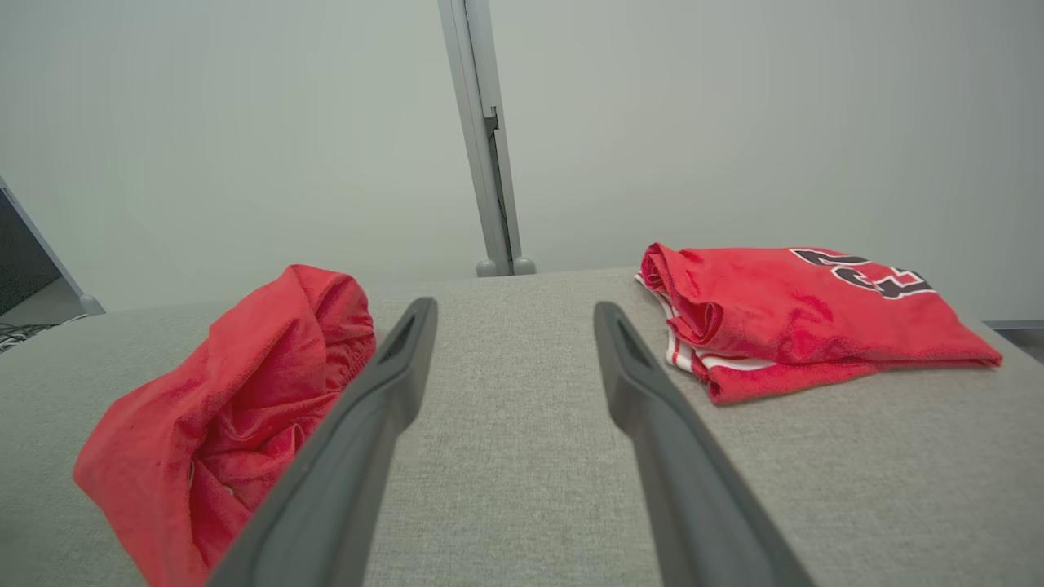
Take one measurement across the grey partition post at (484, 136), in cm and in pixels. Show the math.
Physical size ~ 6.4 cm
Edge pixels: (465, 140), (505, 133)
Size in the image = sqrt((505 - 465)**2 + (140 - 133)**2) = 41 px
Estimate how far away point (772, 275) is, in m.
0.310
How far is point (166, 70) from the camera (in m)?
0.608
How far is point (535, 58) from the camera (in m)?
0.554
